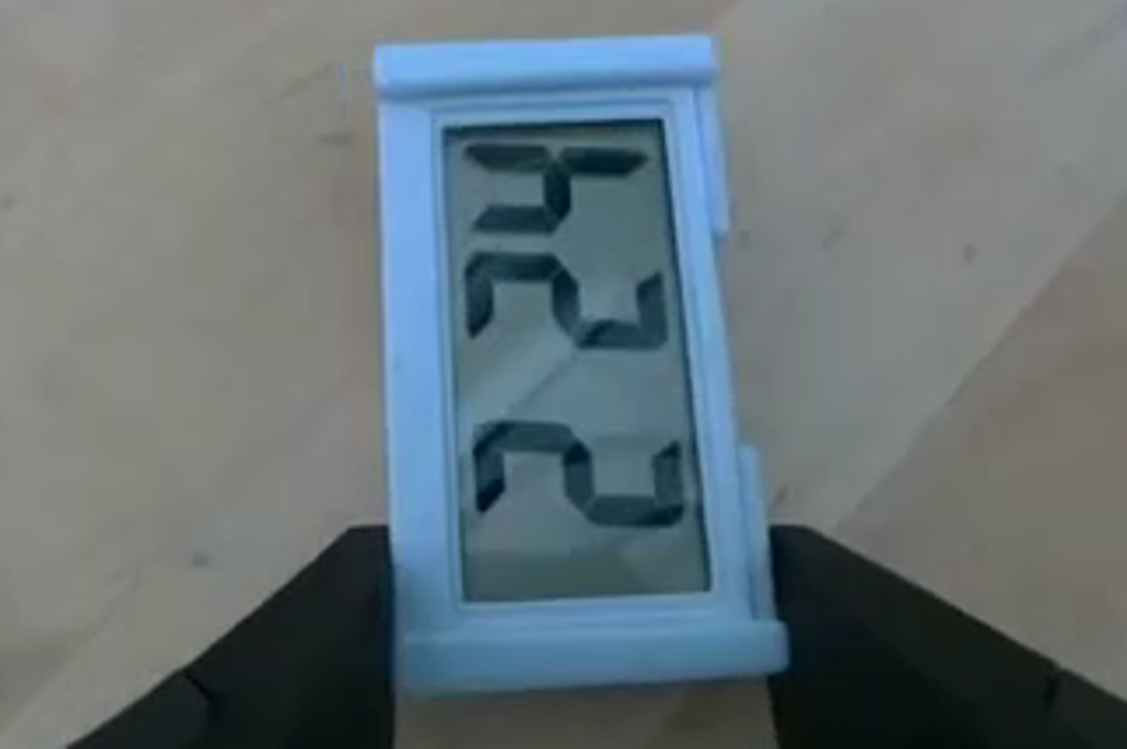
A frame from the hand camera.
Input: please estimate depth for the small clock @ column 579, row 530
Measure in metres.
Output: 0.10 m
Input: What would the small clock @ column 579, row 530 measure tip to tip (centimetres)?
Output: 6 cm
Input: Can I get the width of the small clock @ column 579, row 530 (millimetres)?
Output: 31 mm
